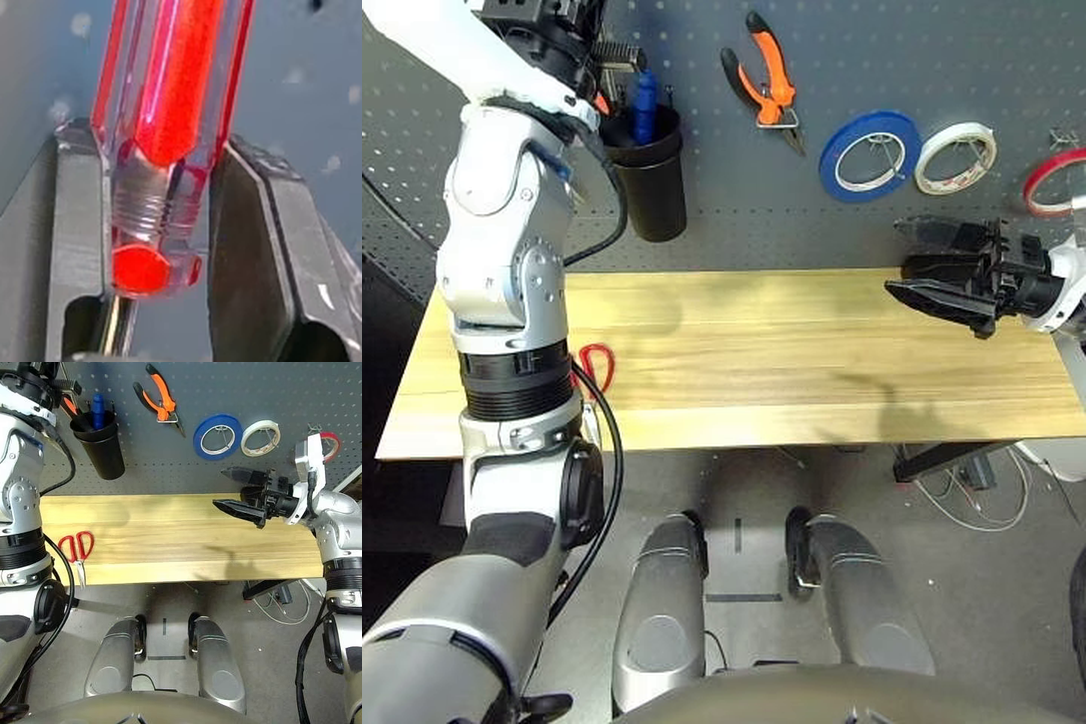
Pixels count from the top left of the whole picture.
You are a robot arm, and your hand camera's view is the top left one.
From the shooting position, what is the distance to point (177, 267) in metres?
0.17

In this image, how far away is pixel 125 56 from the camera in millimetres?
172

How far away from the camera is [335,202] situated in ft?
0.78

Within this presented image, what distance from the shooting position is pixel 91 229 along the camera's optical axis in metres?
0.13

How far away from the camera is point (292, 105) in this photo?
221 mm

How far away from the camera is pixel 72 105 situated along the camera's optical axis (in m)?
0.19

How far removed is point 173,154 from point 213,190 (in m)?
0.01

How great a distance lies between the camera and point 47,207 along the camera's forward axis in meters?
0.14

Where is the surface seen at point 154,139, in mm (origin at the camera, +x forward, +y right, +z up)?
(169, -7, 10)

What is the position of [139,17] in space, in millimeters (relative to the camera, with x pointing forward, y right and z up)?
(170, -10, 40)

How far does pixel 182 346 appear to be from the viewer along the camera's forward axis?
0.23 m

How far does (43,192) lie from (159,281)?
4.2cm

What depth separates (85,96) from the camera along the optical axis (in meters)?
0.19

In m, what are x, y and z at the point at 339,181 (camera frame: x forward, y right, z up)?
(0.236, 0.050, 0.000)
